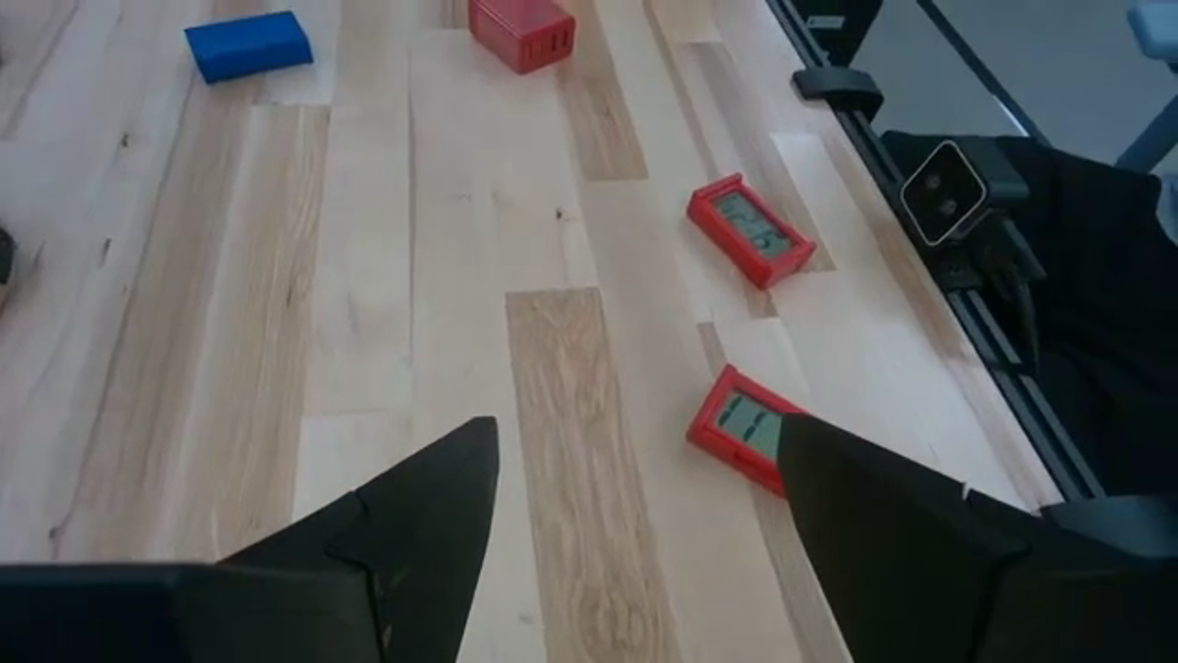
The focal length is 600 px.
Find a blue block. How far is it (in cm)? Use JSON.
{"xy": [243, 46], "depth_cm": 34.4}
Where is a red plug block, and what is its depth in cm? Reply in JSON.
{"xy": [538, 39], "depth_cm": 37.4}
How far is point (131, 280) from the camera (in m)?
0.268
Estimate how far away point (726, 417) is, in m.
0.251
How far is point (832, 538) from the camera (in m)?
0.088
